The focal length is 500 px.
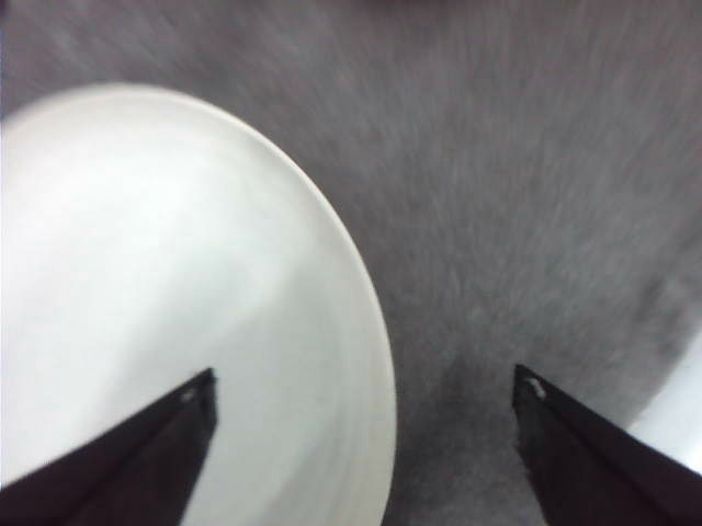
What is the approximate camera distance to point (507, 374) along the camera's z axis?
15.7 cm

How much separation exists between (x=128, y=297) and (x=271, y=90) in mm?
95

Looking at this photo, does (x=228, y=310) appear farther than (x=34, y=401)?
No

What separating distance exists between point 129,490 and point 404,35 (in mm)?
154

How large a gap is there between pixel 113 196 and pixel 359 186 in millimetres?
98

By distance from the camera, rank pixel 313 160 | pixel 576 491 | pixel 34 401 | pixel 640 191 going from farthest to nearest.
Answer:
pixel 34 401
pixel 313 160
pixel 640 191
pixel 576 491

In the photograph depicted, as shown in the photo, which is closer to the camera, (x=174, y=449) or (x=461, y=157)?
(x=174, y=449)

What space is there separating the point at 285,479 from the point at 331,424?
26 millimetres

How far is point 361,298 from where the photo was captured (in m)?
0.152

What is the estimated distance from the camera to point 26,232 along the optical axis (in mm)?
202

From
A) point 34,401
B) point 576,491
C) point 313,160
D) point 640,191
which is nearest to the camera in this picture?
point 576,491

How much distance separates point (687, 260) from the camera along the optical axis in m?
0.145

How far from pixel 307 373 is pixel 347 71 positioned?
105 mm

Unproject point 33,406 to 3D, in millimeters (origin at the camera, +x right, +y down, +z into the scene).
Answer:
(-133, 58, 200)

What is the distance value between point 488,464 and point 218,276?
11.1 cm

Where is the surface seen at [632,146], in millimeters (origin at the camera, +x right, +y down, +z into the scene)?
(80, -35, 150)

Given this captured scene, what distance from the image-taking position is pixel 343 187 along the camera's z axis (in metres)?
0.174

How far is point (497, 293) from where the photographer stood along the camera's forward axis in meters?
0.159

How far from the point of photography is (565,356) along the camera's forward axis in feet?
0.504

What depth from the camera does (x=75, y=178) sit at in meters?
0.195

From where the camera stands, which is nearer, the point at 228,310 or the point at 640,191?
the point at 640,191

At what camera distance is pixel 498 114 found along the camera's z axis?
6.35 inches

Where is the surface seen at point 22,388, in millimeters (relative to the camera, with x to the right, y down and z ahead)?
(-139, 51, 202)
